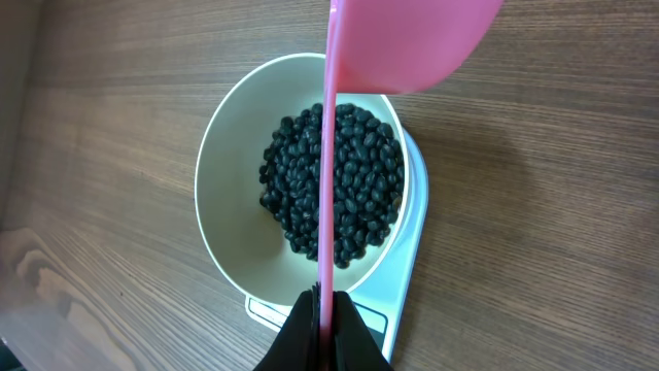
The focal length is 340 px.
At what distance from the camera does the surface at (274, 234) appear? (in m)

0.286 meters

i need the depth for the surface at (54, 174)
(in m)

0.603 meters

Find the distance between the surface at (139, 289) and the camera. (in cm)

45.5 centimeters

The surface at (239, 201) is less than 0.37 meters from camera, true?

Yes

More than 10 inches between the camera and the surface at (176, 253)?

Yes

